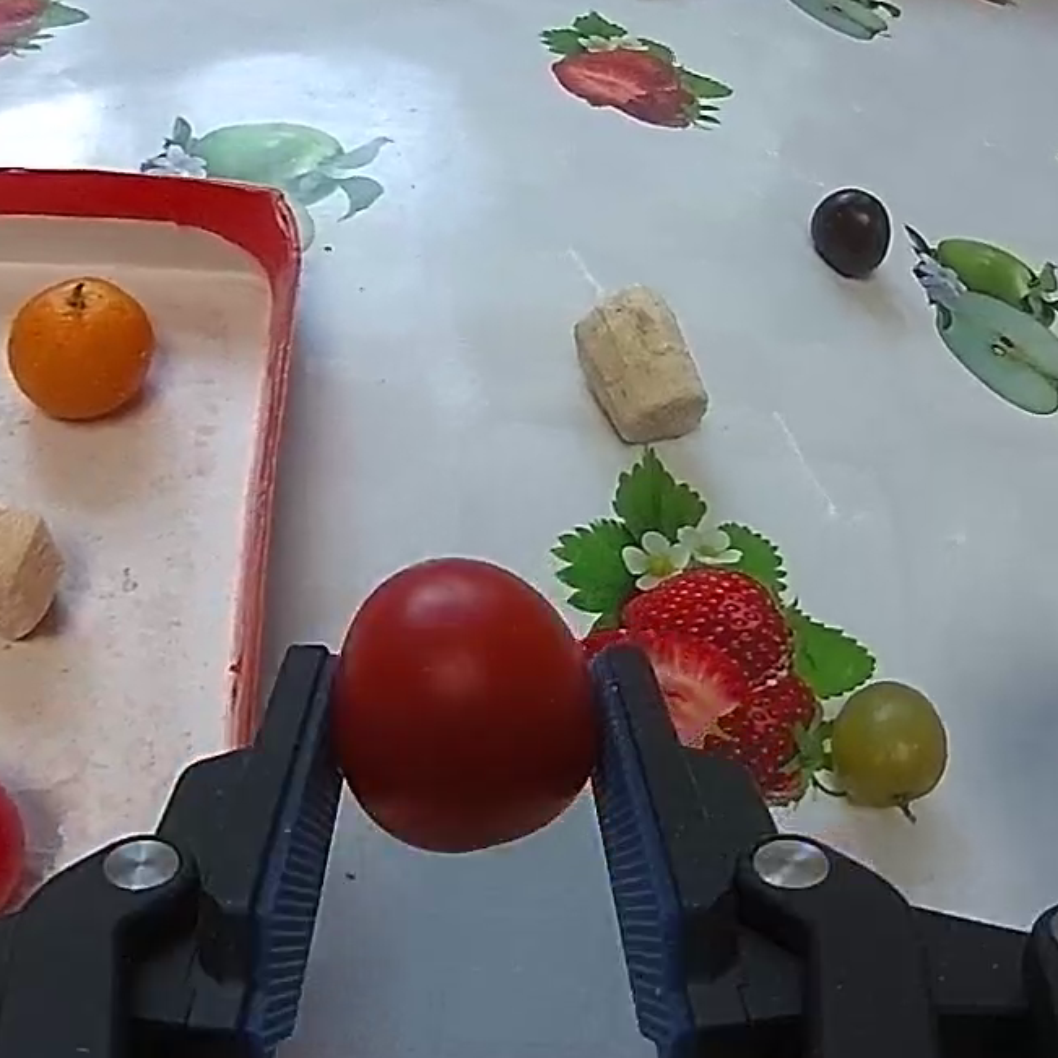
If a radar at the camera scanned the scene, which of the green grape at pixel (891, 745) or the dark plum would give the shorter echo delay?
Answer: The green grape
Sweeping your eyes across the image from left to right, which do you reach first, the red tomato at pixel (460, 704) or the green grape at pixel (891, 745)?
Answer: The red tomato
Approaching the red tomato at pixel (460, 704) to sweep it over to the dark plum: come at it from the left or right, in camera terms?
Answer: Left
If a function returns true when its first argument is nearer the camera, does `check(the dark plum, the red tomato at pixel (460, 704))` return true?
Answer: No
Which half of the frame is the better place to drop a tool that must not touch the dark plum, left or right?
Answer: Left
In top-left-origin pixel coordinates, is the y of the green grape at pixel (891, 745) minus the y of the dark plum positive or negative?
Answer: Positive
